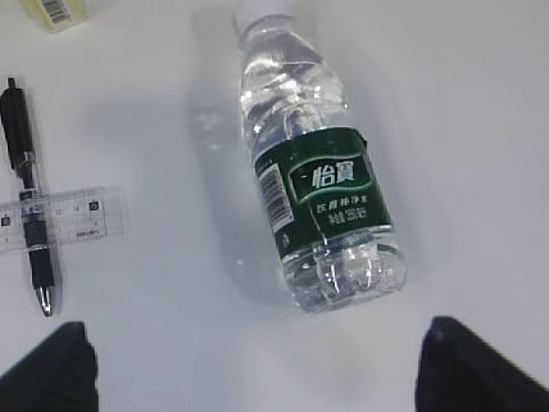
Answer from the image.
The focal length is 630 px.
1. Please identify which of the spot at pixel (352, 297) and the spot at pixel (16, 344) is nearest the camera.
the spot at pixel (352, 297)
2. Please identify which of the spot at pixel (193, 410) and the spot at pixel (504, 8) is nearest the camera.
the spot at pixel (193, 410)
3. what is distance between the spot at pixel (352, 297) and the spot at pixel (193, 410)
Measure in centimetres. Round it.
11 centimeters
